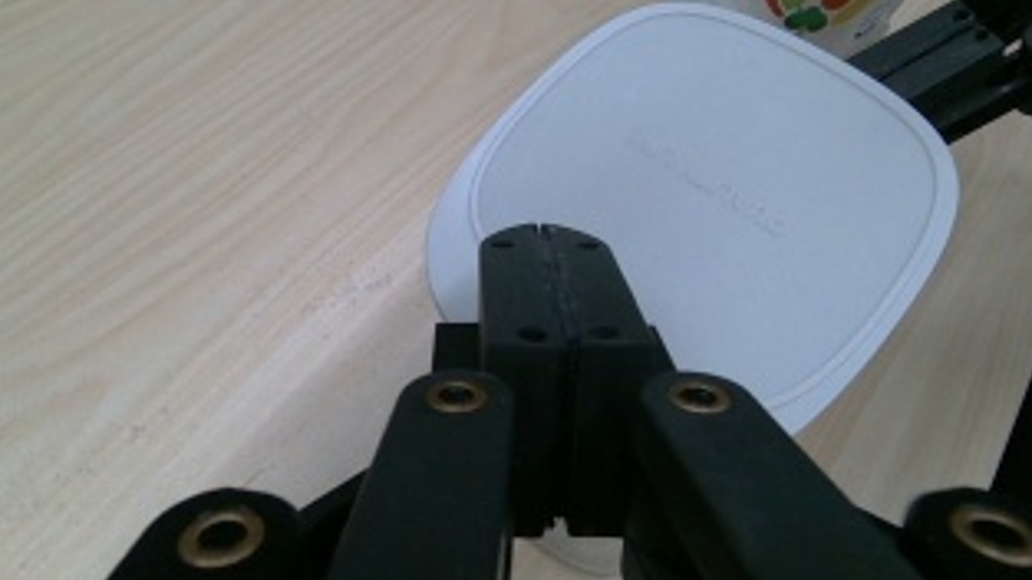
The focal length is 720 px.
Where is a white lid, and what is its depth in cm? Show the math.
Location: (703, 143)
Edge pixels: (488, 132), (927, 276)
Apparent size = sqrt((927 - 488)^2 + (276 - 132)^2) = 462 px
Physical size: about 7.5 cm
Depth = focal length * physical size / apparent size = 720 * 7.5 / 462 = 11.7 cm
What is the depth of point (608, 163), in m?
0.124
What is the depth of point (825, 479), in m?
0.063
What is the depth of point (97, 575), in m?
0.194
